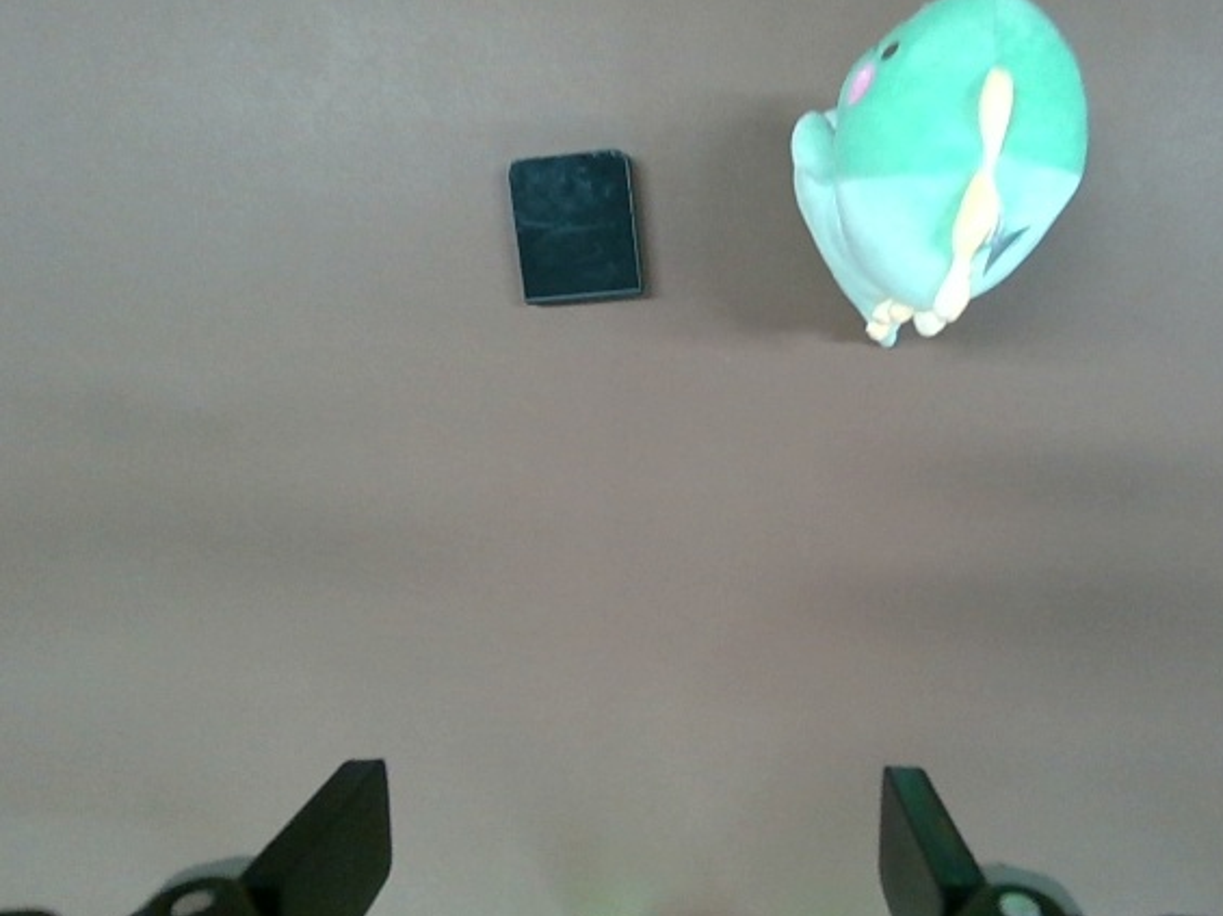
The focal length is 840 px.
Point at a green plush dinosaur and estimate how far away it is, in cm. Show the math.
Location: (953, 141)
Opposite edges: (858, 60), (1025, 256)
Span in pixels = √((1025 - 858)² + (256 - 60)²) = 257 px
Physical span ≈ 10.7 cm
Distance from the camera = focal length · physical span / span in pixels = 840 · 10.7 / 257 = 35.0 cm
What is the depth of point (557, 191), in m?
0.497
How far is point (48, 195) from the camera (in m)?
0.518
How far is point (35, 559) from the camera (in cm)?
58.9
